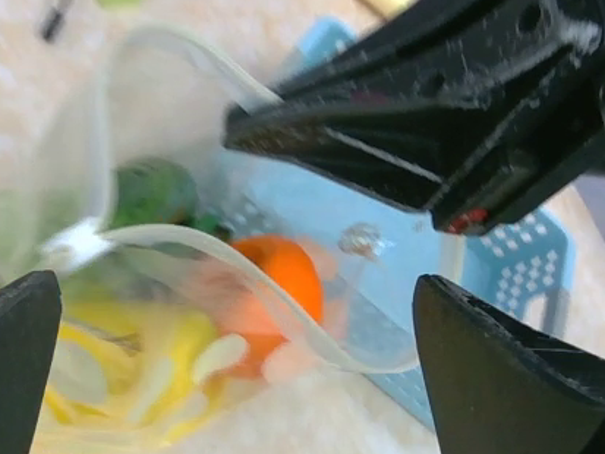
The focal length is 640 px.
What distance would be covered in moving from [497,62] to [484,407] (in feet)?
0.325

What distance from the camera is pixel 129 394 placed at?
255mm

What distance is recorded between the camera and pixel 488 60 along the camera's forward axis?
6.91 inches

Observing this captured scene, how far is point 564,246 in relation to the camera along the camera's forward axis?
0.575 metres

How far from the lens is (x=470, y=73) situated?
0.179 m

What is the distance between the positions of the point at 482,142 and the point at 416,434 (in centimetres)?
35.1

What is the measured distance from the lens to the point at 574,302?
69.4 centimetres

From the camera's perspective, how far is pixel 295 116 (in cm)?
21.4

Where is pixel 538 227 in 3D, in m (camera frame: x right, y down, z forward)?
(0.208, 0.000, 0.590)

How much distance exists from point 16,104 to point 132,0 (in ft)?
0.497

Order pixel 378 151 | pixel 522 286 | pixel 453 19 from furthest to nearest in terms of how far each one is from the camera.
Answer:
pixel 522 286 → pixel 378 151 → pixel 453 19

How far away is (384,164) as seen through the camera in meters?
0.234

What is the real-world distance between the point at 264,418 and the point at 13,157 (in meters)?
0.243

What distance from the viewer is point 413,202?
9.39 inches

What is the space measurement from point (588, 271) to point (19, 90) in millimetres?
614

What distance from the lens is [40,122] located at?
425 millimetres

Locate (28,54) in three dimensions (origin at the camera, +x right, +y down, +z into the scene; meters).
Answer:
(-0.201, -0.127, 0.442)

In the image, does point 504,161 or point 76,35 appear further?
point 76,35

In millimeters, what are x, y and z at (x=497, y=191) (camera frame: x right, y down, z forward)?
(62, -12, 211)

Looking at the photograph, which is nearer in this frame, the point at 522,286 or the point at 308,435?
the point at 308,435

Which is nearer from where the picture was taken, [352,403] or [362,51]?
[362,51]

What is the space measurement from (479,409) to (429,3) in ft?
0.434

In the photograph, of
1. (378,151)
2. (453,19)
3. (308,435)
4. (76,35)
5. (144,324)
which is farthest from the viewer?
(76,35)
